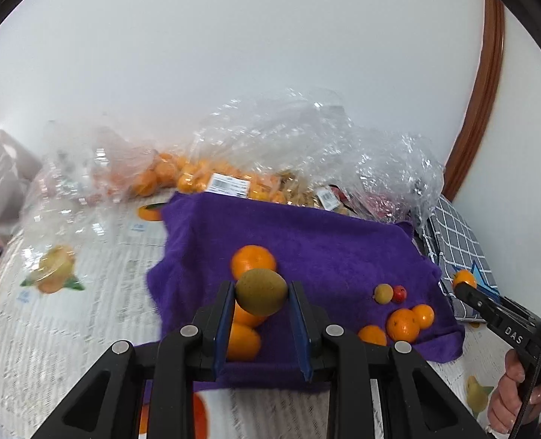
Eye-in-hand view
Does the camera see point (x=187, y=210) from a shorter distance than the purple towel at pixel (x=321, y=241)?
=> yep
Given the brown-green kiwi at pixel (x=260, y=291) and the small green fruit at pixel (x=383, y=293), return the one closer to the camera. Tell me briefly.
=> The brown-green kiwi is closer.
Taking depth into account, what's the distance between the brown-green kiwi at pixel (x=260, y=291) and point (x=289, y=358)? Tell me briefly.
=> Straight line: 107mm.
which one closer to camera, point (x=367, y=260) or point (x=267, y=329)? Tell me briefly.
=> Point (x=267, y=329) is nearer the lens.
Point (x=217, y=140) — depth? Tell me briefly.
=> 338mm, roughly.
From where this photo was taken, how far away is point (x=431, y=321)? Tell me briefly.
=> Approximately 210mm.
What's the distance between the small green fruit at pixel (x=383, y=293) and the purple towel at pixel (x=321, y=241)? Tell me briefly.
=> It's about 112mm.
